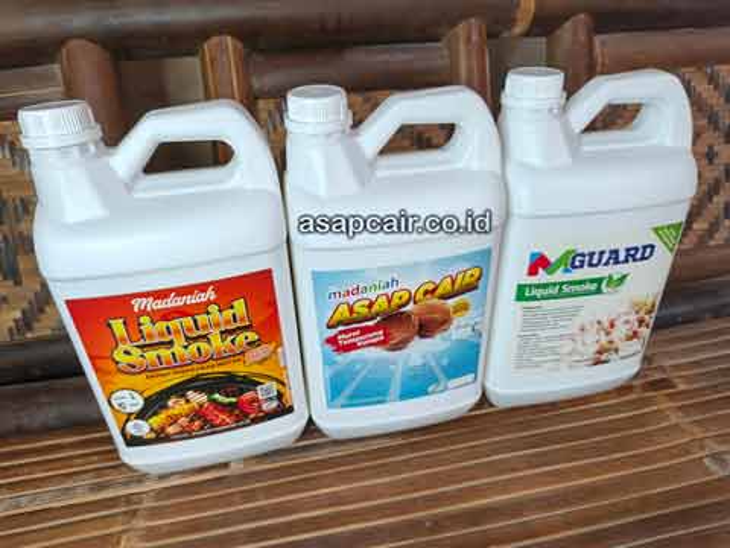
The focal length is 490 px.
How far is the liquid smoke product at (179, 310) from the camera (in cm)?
42.2
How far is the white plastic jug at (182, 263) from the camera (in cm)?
42.2
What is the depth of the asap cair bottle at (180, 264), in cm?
42.2
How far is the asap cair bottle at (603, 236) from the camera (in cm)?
48.1
